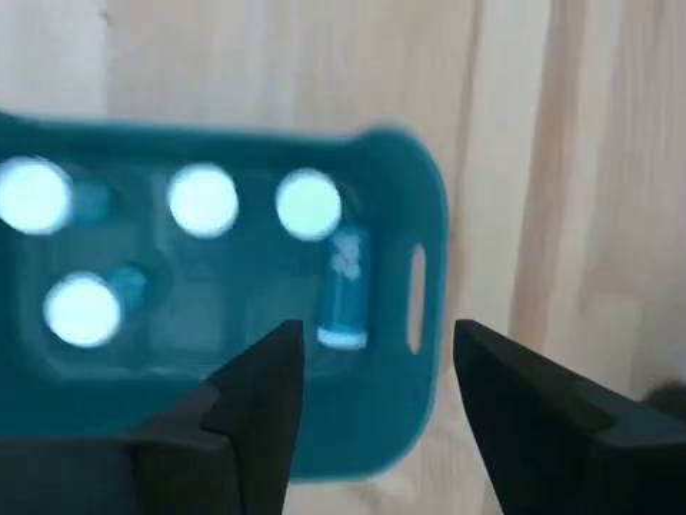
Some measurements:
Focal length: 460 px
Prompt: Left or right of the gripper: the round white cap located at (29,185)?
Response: left

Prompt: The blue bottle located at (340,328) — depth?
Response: 23.7 centimeters

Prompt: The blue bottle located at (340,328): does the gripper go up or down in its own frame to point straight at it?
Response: down

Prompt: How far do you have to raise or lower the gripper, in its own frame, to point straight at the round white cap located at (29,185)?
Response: 2.4 centimeters up

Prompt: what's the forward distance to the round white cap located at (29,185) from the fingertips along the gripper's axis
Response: 7.2 centimeters

